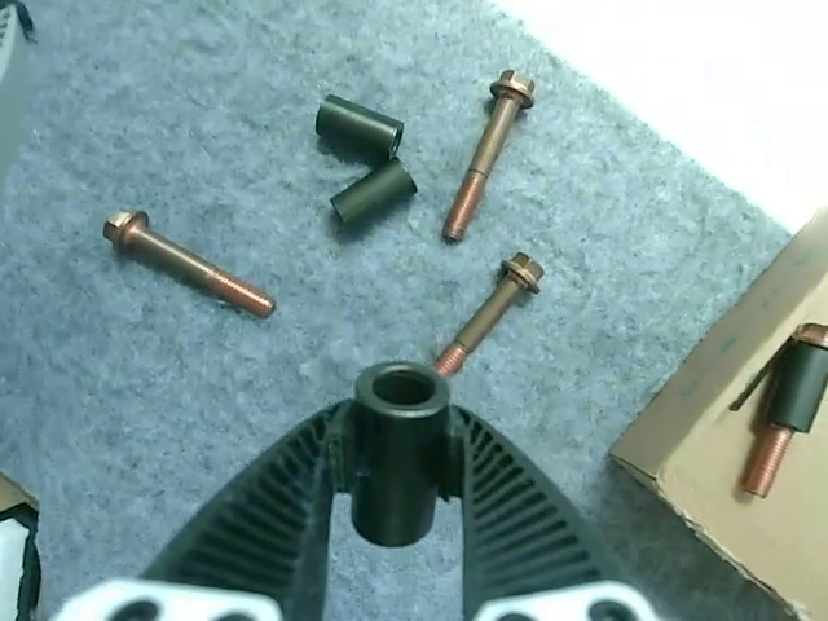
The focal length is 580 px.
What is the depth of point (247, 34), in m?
0.263
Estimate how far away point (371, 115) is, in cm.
24.6
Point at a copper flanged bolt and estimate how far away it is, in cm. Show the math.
Pixel: (131, 236)
Endpoints: (108, 221), (270, 296)
Apparent size = √((270 − 108)² + (296 − 221)²) = 179 px
Physical size ≈ 7.1 cm
Distance = focal length × physical size ÷ apparent size = 580 × 7.1 ÷ 179 = 23.0 cm
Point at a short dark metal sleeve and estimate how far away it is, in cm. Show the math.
Pixel: (352, 128)
Endpoints: (318, 115), (397, 146)
Apparent size = √((397 − 318)² + (146 − 115)²) = 85 px
Physical size ≈ 3.6 cm
Distance = focal length × physical size ÷ apparent size = 580 × 3.6 ÷ 85 = 24.6 cm
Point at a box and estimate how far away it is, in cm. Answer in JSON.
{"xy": [688, 445], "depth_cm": 20.0}
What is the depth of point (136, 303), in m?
0.253
